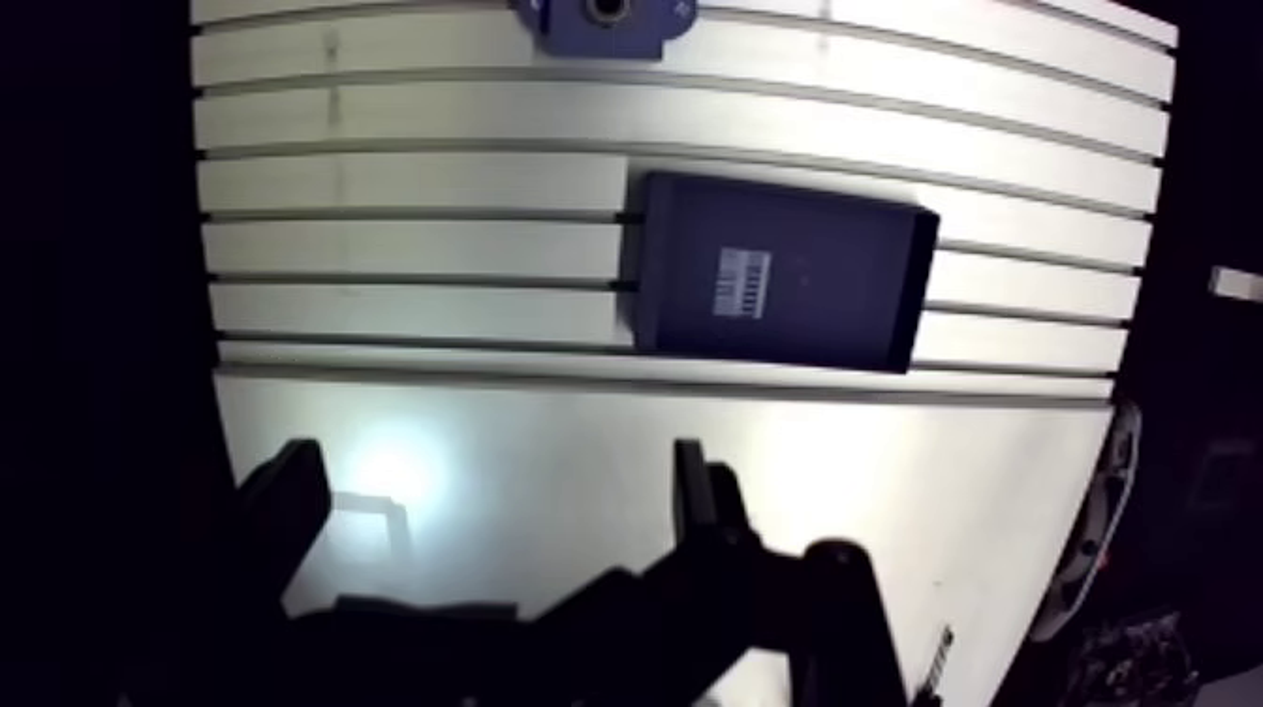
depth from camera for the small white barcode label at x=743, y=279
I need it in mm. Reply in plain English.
The small white barcode label at x=743, y=279 has a depth from the camera of 513 mm.

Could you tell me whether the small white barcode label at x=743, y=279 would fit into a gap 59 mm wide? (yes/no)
Yes.

